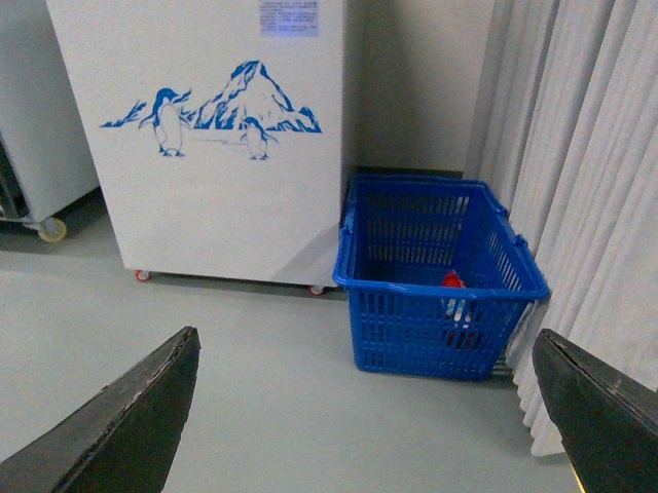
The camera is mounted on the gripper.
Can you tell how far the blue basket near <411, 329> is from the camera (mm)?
The depth is 735 mm.
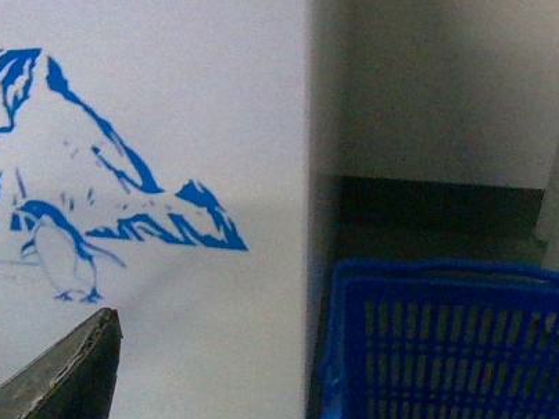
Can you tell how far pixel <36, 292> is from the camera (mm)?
The depth is 375 mm.
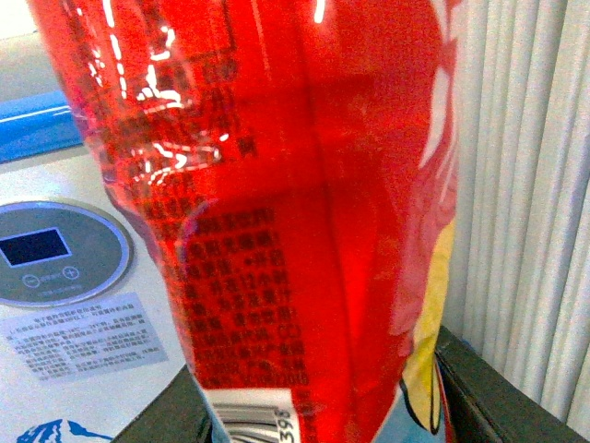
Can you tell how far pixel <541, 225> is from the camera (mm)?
The depth is 416 mm.
